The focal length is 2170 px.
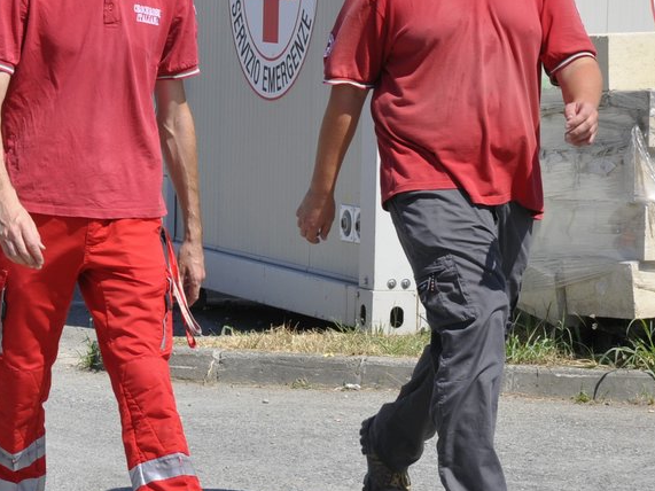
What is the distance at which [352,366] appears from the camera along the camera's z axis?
8.53 metres

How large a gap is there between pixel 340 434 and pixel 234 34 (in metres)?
2.58

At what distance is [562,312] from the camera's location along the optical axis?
348 inches

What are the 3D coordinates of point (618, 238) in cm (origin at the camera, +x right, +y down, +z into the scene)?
(111, -3, 846)

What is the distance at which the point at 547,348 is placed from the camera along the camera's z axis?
28.7ft

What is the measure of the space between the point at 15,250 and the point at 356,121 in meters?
1.23

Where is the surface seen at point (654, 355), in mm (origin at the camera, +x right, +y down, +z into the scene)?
(1245, 418, 8513)

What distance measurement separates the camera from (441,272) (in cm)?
583

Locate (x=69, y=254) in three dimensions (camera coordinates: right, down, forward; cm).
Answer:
(-63, 2, 529)

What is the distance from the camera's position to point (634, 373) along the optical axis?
8.44m

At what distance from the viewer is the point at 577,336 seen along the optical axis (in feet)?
29.1

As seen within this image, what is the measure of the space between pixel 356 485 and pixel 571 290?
203cm

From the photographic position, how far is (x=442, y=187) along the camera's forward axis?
19.2 feet

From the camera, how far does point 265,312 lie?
1031 centimetres

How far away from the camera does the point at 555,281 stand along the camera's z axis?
875 centimetres

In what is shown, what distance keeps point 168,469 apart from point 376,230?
12.2ft

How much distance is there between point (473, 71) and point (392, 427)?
1107 mm
